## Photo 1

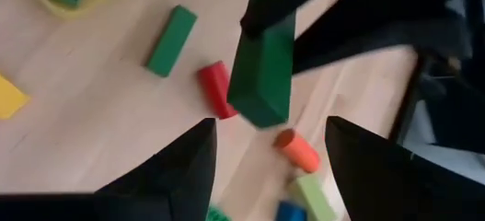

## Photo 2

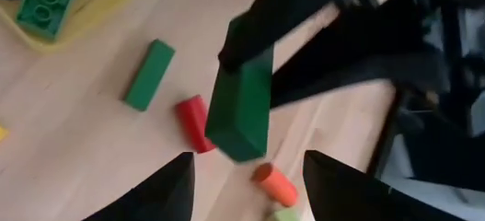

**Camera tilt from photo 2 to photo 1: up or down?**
Down

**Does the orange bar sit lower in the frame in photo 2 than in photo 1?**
Yes

